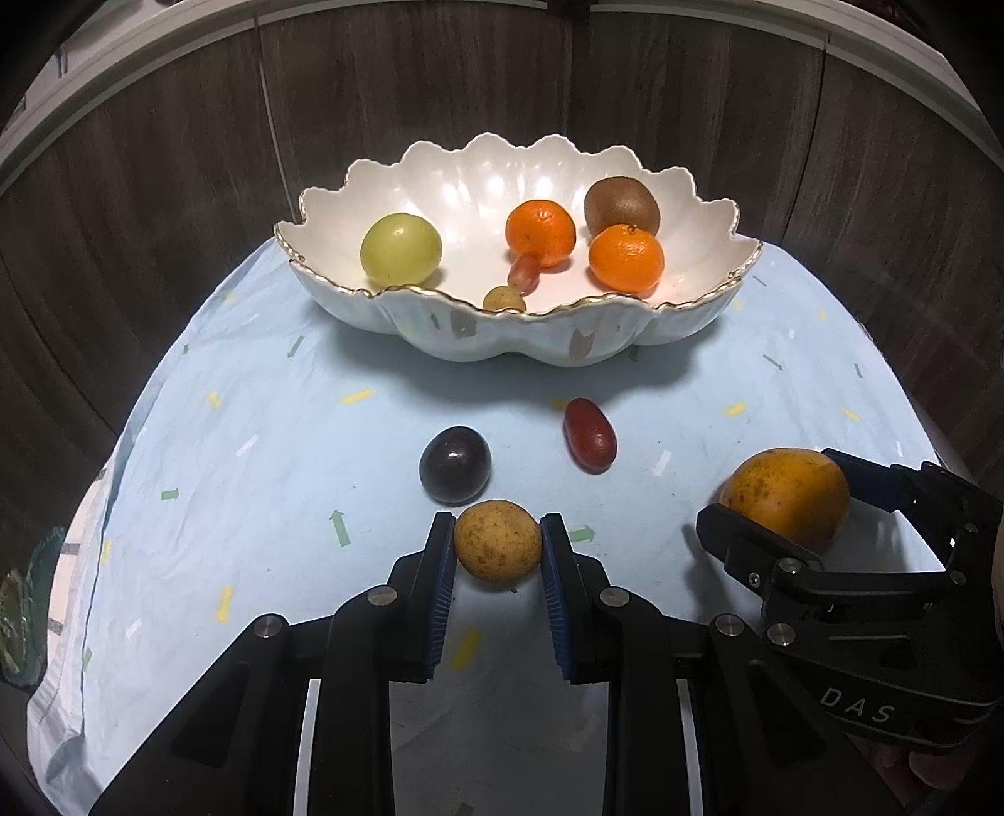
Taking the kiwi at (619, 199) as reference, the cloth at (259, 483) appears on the left side in the photo.
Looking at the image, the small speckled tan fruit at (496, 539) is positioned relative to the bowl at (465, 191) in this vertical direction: down.
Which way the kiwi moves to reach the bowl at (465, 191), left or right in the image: left.
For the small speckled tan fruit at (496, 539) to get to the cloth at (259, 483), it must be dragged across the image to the left.
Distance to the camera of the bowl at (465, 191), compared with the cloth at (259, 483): farther.
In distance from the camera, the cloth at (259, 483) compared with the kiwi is closer.
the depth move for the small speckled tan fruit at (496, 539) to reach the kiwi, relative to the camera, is farther
